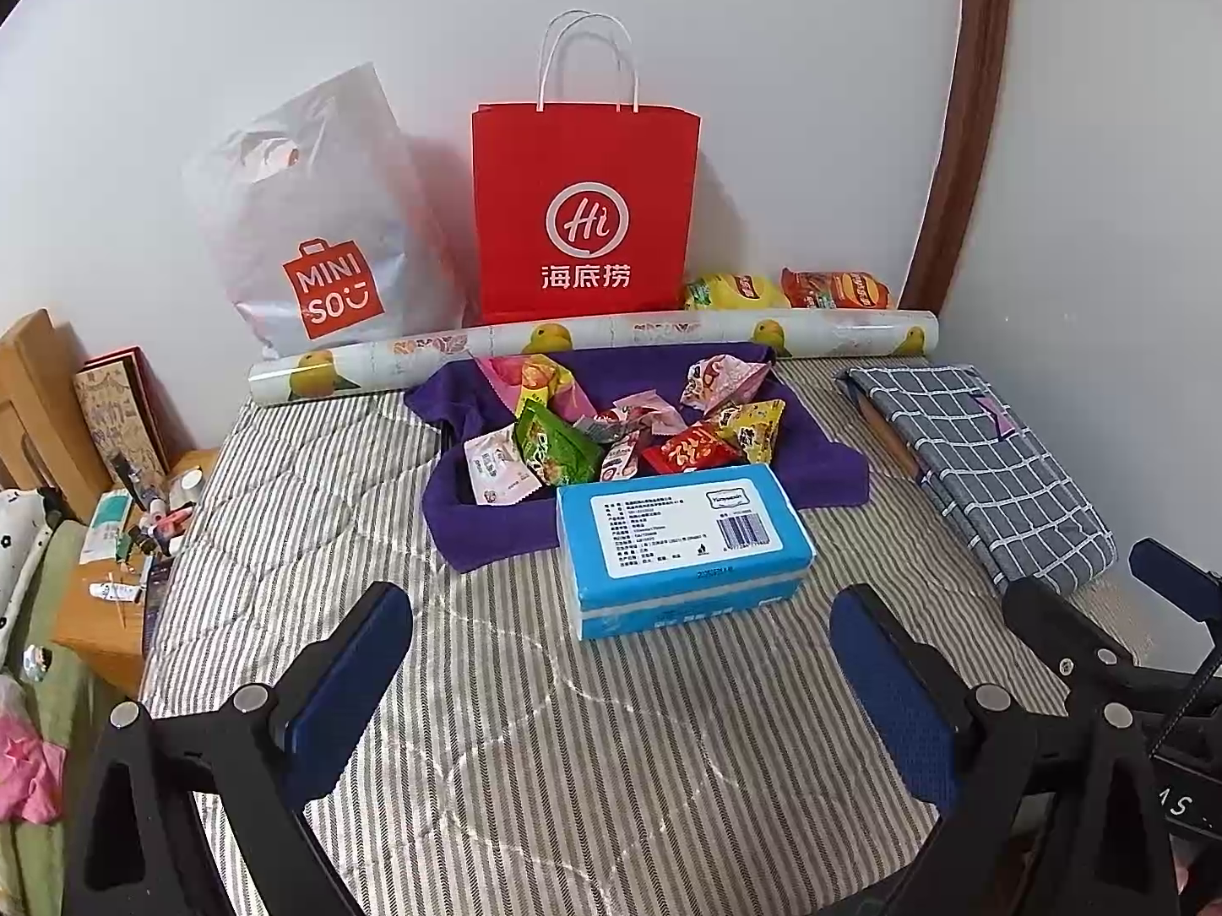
### Where would you grab the grey checked cloth located at <1021, 516>, its right or left side, to pull it in toward the middle of the image?
Left.

### Which side of the photo is the grey checked cloth located at <1021, 516> on, left or right?
Right.

